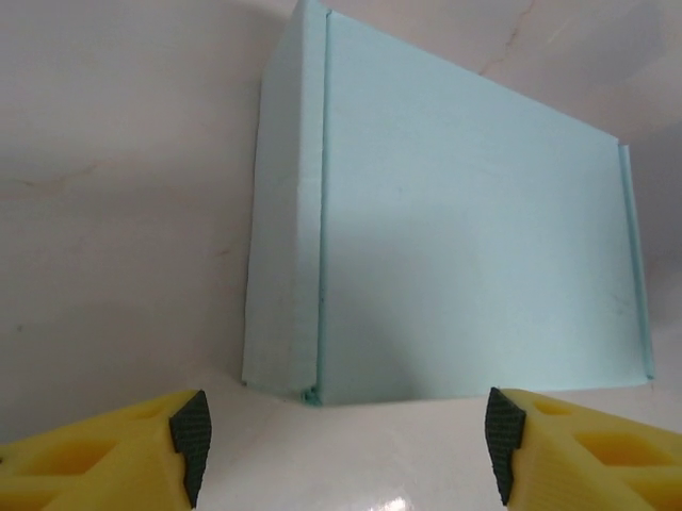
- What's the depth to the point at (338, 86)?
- 10.6 cm
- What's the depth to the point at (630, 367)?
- 15.1 cm
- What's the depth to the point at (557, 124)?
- 15.5 cm
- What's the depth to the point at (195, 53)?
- 13.1 cm
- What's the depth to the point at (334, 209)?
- 9.9 cm
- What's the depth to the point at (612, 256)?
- 15.8 cm
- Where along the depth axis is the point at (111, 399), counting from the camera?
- 10.4 cm
